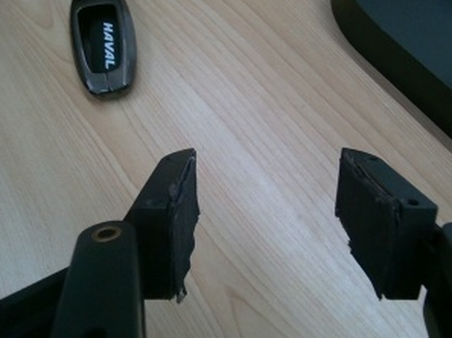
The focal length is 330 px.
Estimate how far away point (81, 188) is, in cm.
19.4
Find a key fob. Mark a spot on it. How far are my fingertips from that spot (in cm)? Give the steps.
Where the fingertips would meet: at (266, 174), depth ≈ 11.2 cm
Key fob: at (102, 31), depth ≈ 22.6 cm
Ahead = object depth - fingertip depth = 22.6 - 11.2 = 11.4 cm
Right of the fingertips ≈ -10.3 cm
Down from the fingertips ≈ -9.1 cm
Straight-line distance = sqrt(ahead^2 + right^2 + down^2) = sqrt(11.4^2 + (-10.3)^2 + (-9.1)^2) = 17.9 cm
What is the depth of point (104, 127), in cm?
20.9
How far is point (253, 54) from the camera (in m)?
0.233
